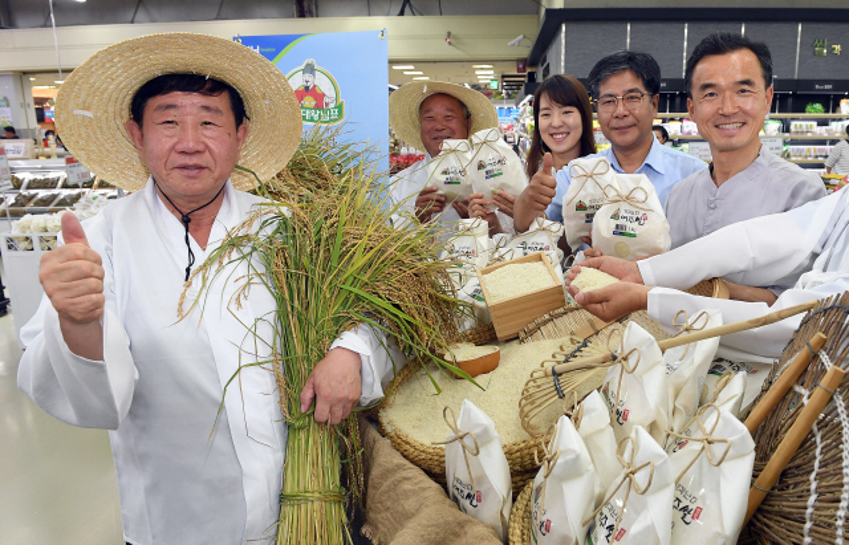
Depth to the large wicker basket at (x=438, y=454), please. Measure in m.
1.58 meters
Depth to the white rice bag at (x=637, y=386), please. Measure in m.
1.37 meters
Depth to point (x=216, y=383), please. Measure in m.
1.66 meters
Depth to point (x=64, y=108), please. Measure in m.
1.90 meters
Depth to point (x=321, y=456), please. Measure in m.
1.67 meters
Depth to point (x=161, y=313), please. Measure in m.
1.67 meters
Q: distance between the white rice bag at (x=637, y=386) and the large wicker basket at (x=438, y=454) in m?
0.48 meters
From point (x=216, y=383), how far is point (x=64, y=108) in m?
0.89 meters
